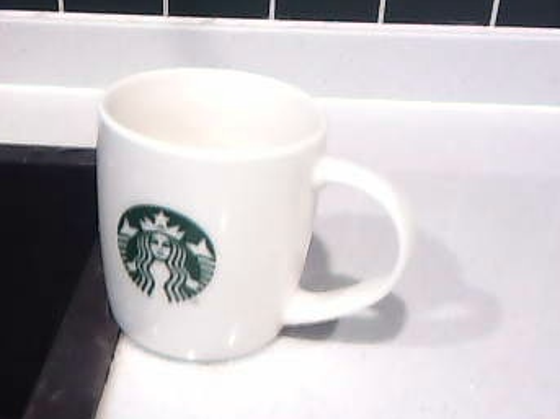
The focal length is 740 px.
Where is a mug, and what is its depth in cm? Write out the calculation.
Location: (213, 163)
Edges: (100, 219), (404, 203)
Size in pixels = √((404 - 100)² + (219 - 203)²) = 304 px
Real size ≈ 11.1 cm
Depth = focal length · real size / size in pixels = 740 · 11.1 / 304 = 27.0 cm
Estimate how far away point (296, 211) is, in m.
0.27
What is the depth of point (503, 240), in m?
0.37
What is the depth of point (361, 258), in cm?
35.6
